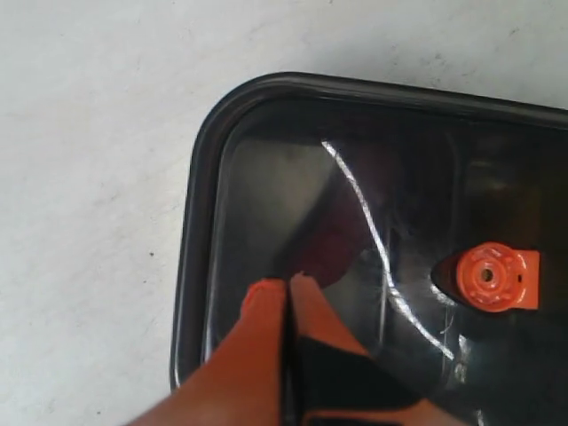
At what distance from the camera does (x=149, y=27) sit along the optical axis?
0.762 ft

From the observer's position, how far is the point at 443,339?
0.643ft

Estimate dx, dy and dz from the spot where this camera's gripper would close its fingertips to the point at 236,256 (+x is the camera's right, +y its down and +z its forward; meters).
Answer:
(-0.020, -0.006, 0.055)

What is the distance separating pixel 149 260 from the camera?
0.749 ft

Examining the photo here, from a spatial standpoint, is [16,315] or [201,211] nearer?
[201,211]

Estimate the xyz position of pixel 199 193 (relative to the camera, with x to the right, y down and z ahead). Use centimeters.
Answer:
(-3.2, 0.0, 16.9)

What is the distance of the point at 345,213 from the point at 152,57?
13.3cm

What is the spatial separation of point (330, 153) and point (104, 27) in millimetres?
138

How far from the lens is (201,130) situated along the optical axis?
0.17 metres

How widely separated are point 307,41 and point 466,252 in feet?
0.47

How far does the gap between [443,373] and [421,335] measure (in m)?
0.02

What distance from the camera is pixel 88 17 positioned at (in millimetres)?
225

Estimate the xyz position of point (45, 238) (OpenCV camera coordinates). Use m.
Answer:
(-0.117, 0.022, 0.217)

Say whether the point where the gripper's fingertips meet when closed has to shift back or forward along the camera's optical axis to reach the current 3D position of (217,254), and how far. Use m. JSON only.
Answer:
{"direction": "forward", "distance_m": 0.053}

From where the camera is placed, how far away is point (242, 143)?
0.18m

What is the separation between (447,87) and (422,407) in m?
0.25

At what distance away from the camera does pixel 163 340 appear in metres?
0.23

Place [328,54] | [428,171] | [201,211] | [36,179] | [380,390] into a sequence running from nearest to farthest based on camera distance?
[380,390], [201,211], [428,171], [36,179], [328,54]

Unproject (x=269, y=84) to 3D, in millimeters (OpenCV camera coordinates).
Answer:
(-5, -44, 176)

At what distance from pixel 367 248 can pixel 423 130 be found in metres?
0.06

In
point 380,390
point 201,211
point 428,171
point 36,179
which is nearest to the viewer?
point 380,390

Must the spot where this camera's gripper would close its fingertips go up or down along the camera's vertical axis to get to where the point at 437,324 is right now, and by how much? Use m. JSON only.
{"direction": "down", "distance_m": 0.026}

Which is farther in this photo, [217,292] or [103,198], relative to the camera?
[103,198]

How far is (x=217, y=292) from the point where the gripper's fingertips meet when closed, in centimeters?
5.9

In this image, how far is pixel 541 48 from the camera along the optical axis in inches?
11.45

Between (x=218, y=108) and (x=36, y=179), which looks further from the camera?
(x=36, y=179)

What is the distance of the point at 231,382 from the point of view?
70mm
